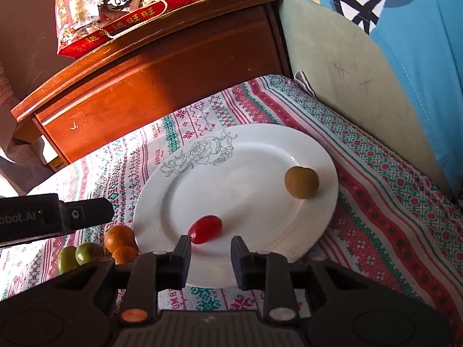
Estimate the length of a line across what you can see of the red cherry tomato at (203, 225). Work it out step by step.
True span ≈ 2.1 cm
Opposite edges: (200, 218), (211, 240)
Span in pixels = sqrt((211 - 200)^2 + (240 - 218)^2) = 25 px
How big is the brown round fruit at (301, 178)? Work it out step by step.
True span ≈ 2.7 cm
Opposite edges: (299, 199), (303, 167)
Span in pixels = sqrt((303 - 299)^2 + (199 - 167)^2) = 32 px
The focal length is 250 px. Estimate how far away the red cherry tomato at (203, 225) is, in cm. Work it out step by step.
Distance from the camera = focal length * true span / span in pixels = 250 * 2.1 / 25 = 21.0 cm
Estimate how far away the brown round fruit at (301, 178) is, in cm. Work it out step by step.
Distance from the camera = focal length * true span / span in pixels = 250 * 2.7 / 32 = 21.1 cm
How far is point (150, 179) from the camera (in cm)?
29.3
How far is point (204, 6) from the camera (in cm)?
29.4
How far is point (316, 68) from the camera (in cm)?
30.4
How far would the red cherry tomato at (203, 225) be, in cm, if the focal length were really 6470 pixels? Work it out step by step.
Distance from the camera = focal length * true span / span in pixels = 6470 * 2.1 / 25 = 543.5 cm
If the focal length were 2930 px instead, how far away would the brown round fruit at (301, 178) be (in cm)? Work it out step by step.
Distance from the camera = focal length * true span / span in pixels = 2930 * 2.7 / 32 = 247.2 cm
